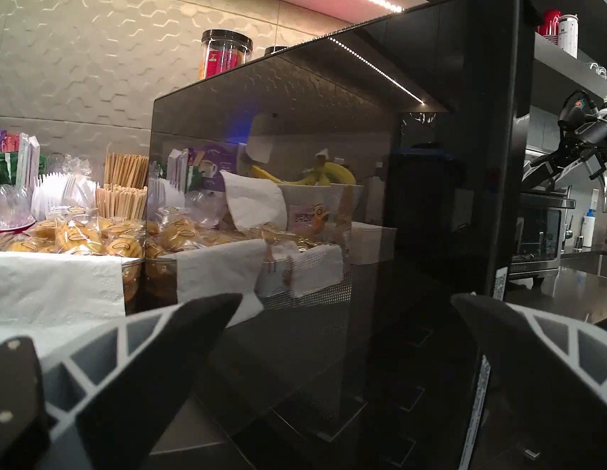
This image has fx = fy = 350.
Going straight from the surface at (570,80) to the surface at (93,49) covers 1285 millimeters.
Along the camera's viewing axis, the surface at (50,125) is 682 millimeters out.
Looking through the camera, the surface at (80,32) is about 663 millimeters away.
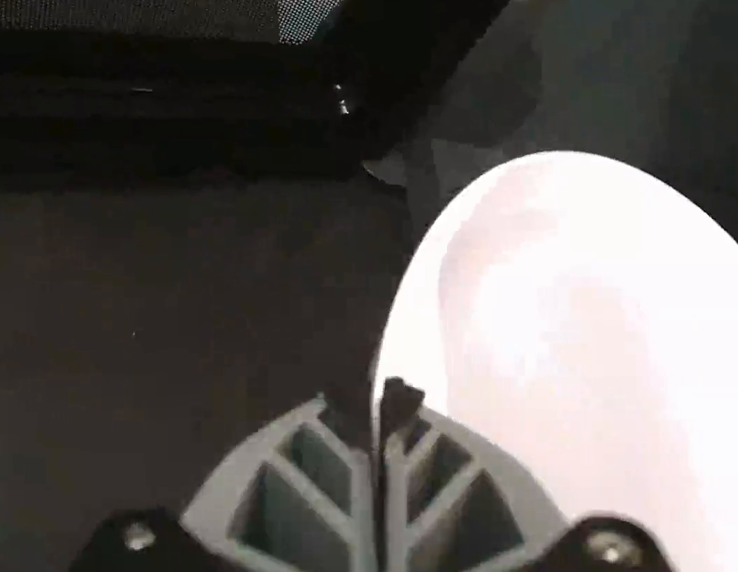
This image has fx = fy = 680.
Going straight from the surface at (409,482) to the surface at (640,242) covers 135 millimeters.
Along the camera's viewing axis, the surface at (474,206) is 176 millimeters out.
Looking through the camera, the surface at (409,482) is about 100 millimeters away.
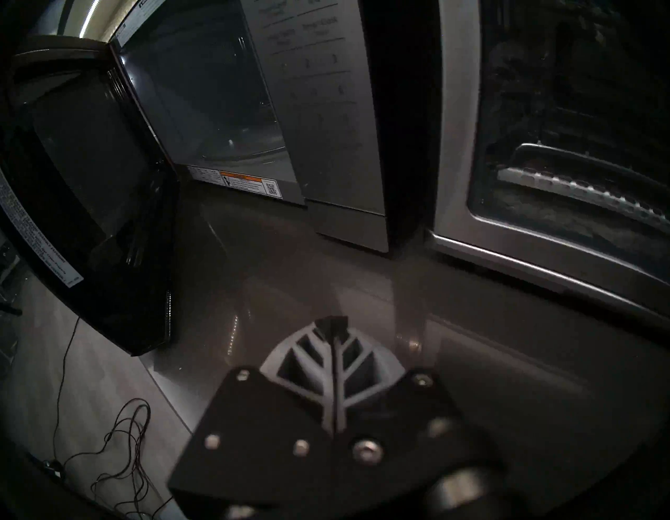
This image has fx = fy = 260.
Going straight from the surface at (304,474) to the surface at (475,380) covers 149 millimeters.
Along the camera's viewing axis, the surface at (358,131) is 157 millimeters out.
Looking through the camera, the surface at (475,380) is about 154 millimeters away.
